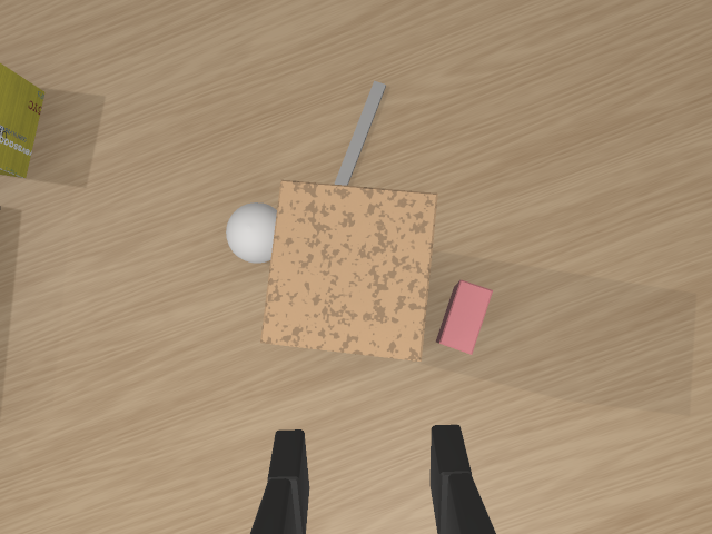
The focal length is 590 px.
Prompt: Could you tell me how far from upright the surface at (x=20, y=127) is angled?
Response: 0 degrees

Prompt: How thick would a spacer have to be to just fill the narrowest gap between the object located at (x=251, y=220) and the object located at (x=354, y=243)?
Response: 1.1 inches

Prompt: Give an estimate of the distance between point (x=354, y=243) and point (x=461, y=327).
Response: 4.8 inches

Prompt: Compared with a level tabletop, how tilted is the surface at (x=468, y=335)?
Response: 0 degrees

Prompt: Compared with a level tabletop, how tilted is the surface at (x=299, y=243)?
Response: 0 degrees

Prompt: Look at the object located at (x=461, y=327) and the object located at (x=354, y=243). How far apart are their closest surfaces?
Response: 0.4 inches

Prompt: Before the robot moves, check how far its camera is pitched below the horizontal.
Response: 82 degrees

